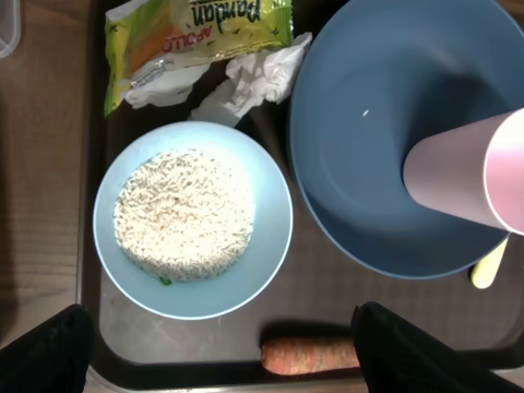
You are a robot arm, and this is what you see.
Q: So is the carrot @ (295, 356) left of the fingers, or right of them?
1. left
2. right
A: 2
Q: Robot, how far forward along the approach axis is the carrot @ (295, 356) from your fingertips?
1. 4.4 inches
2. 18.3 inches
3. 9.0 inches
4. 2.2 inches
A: 1
